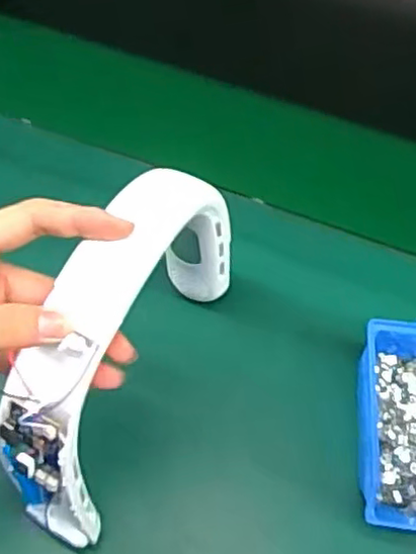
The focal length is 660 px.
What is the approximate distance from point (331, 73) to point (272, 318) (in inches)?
51.56

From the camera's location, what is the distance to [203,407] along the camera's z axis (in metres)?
0.53

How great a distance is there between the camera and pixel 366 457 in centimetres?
47.5

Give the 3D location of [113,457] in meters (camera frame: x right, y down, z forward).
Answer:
(-0.070, 0.133, 0.513)

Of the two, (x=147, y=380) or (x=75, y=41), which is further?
(x=75, y=41)

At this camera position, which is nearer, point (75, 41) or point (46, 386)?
point (46, 386)

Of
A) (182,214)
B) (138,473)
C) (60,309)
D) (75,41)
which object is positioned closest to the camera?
(60,309)

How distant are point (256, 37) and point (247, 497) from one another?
1.39 meters

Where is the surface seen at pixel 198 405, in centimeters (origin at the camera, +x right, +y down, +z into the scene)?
(-0.7, 9.9, 52.9)

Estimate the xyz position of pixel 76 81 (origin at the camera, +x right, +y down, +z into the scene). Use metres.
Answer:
(-0.149, -0.223, 0.729)

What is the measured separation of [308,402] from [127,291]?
22.4 cm

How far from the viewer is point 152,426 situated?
1.714 feet

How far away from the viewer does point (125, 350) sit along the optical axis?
35.4cm

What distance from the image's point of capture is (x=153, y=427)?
0.52 m

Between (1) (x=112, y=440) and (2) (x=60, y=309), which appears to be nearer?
(2) (x=60, y=309)

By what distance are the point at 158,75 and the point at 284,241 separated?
9.97 inches

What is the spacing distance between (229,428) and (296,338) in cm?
8.9

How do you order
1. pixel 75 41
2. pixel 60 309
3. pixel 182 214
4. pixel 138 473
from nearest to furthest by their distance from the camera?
1. pixel 60 309
2. pixel 182 214
3. pixel 138 473
4. pixel 75 41

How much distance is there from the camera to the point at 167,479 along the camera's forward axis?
0.51m

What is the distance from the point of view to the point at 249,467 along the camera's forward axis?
50.6cm

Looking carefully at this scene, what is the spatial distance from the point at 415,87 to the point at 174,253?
4.366 feet

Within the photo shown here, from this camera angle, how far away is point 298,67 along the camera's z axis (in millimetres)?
1703

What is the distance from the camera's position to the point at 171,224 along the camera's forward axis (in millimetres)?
373
